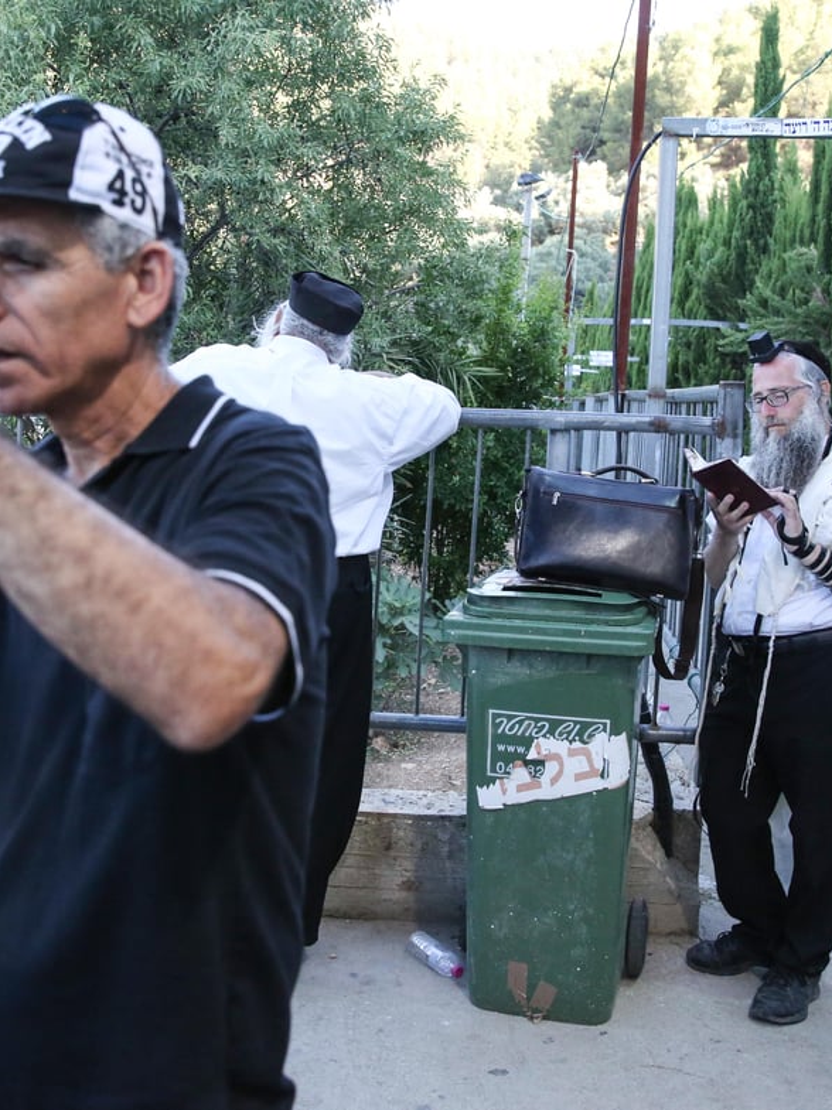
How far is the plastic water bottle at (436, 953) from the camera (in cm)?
433.2
